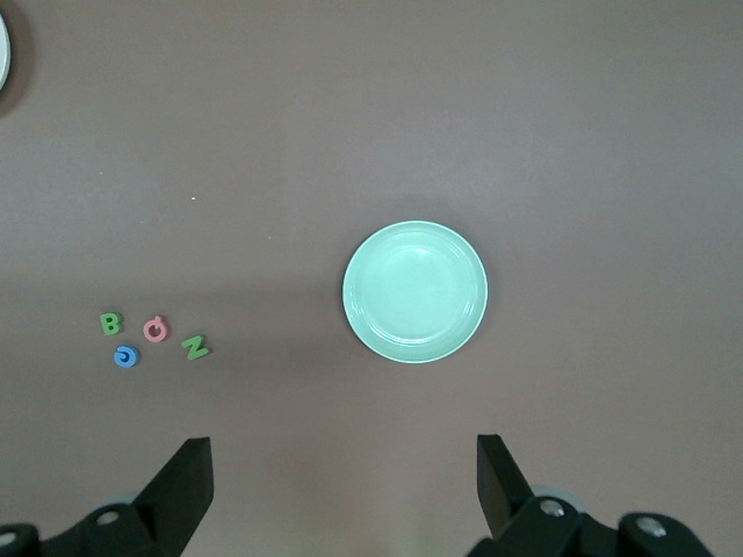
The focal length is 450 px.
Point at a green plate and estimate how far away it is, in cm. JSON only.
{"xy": [416, 281], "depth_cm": 63.4}
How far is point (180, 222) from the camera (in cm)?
62.8
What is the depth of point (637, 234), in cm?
62.3
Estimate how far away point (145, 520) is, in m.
0.11
